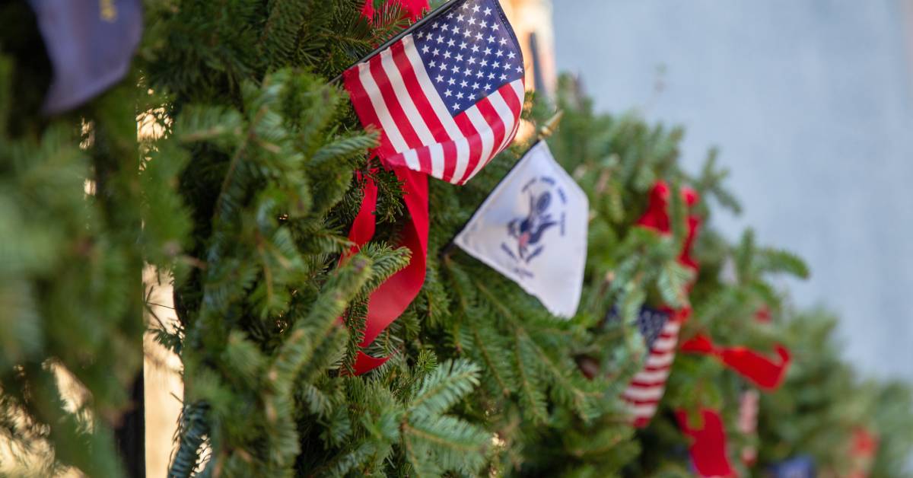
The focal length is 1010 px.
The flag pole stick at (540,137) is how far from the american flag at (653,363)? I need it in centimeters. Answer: Roughly 25.5 cm in a straight line.
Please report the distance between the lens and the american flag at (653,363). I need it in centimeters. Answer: Roughly 92.1 cm from the viewpoint.
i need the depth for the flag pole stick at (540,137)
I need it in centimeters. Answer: Close to 79.9 cm.
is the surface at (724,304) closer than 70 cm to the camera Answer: no
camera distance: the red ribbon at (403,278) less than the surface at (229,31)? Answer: no
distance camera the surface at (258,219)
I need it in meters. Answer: The surface at (258,219) sits about 0.551 m away.
